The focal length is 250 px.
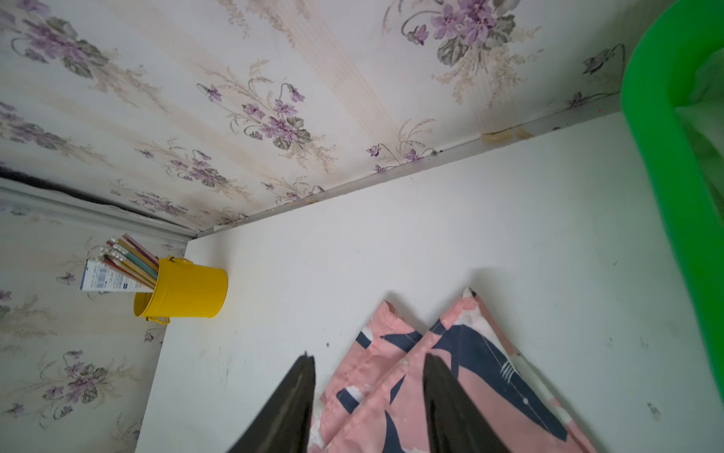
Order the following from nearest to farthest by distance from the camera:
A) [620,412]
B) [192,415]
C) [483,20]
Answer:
[620,412] < [483,20] < [192,415]

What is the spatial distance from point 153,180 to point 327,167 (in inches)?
13.83

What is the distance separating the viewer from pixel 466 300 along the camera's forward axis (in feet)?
0.78

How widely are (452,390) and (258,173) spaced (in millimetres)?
415

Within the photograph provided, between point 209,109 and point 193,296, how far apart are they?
0.31m

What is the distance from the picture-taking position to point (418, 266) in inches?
11.04

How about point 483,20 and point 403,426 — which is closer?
point 483,20

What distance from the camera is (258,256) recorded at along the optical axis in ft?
1.51

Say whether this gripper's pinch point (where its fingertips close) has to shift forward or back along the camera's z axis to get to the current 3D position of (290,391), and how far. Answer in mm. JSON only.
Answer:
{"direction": "back", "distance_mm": 20}

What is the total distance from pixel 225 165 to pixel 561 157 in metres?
0.44

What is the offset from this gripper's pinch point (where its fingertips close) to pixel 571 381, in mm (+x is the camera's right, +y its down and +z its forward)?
(155, 57, 93)

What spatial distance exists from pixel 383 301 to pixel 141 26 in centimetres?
33.7

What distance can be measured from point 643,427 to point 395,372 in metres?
0.18

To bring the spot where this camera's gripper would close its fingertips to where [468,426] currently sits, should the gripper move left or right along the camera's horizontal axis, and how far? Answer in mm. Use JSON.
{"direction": "right", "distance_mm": 26}

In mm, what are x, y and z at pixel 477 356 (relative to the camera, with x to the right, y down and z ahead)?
(101, 107, 221)

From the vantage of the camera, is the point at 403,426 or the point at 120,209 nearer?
the point at 403,426

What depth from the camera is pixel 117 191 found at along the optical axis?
524 mm

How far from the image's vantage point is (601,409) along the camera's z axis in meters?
0.18

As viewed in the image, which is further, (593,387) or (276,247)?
(276,247)

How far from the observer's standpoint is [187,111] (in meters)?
0.31

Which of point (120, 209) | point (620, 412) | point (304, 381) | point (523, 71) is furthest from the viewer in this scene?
point (120, 209)

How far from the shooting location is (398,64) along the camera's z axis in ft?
0.79

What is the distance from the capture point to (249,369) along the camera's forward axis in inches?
15.08

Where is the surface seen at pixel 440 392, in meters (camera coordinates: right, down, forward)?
(0.025, 0.048, 0.078)

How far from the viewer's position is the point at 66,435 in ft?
1.64

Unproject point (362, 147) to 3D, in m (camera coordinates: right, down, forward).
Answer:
(0.002, -0.097, 0.339)

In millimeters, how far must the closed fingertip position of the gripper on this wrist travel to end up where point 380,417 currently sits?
207
